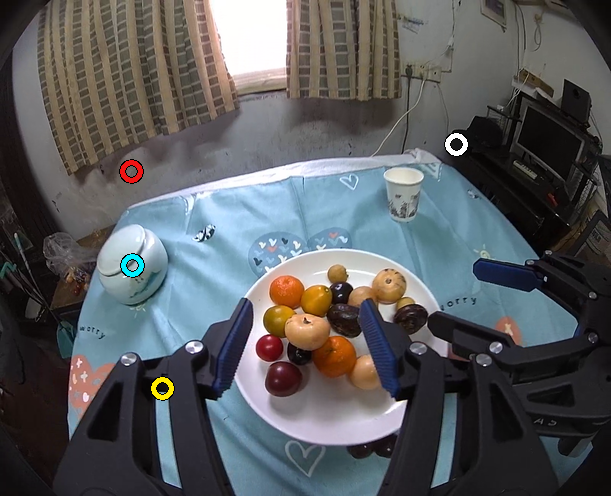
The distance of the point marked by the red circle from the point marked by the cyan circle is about 0.842 m.
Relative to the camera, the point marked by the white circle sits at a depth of 1.029 m.
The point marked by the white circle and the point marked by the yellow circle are 1.447 m apart.
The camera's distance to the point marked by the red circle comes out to 0.820 m.
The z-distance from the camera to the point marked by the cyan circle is 0.278 m.
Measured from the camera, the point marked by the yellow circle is 0.063 m away.
